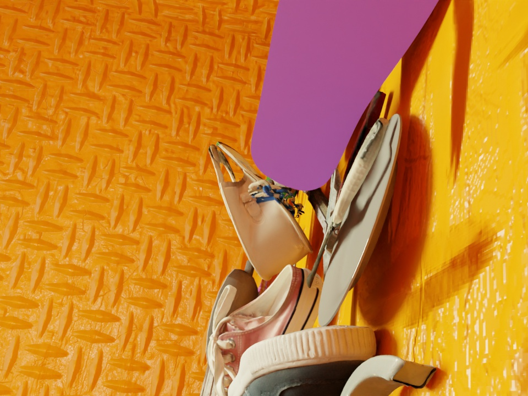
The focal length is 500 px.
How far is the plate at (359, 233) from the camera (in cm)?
40.8
